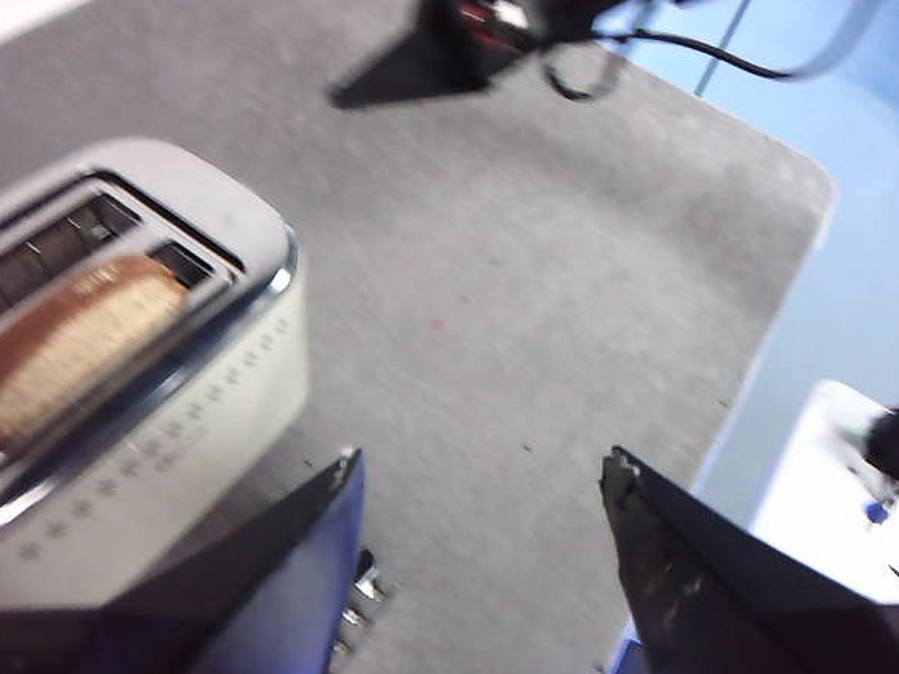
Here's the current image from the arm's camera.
Question: How far ahead along the tool axis is the toaster near <138, 407> from the TCP?
A) 0.568 m B) 0.184 m C) 0.268 m D) 0.390 m
Answer: B)

Question: To grab the toaster near <138, 407>, do I steer left or right?
A) right B) left
Answer: B)

